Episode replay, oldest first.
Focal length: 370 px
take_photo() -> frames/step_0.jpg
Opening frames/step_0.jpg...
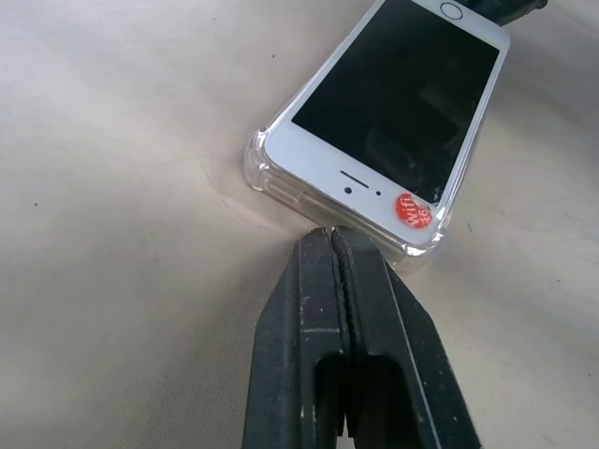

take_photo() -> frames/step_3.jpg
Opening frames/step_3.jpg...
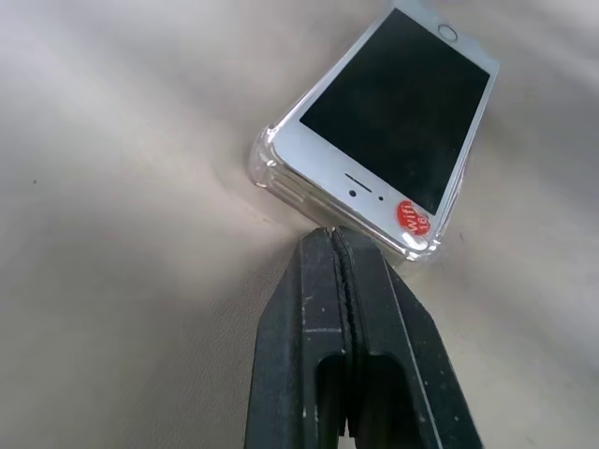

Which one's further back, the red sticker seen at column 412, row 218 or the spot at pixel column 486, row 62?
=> spot at pixel column 486, row 62
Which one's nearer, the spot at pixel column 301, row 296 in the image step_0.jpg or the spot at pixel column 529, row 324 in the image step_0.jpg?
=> spot at pixel column 301, row 296 in the image step_0.jpg
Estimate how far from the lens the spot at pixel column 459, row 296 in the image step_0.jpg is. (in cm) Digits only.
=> 10.4
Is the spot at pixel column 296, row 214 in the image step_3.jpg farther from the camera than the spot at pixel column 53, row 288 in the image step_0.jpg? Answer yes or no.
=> Yes.
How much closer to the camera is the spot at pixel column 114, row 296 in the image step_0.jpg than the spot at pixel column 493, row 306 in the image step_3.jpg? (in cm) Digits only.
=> 2.3
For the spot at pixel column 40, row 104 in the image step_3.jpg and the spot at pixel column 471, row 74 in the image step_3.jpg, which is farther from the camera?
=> spot at pixel column 471, row 74 in the image step_3.jpg
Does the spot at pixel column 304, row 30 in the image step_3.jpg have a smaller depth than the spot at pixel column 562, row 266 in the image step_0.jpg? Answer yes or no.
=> No.
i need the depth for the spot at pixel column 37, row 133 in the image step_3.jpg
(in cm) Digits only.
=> 9.5
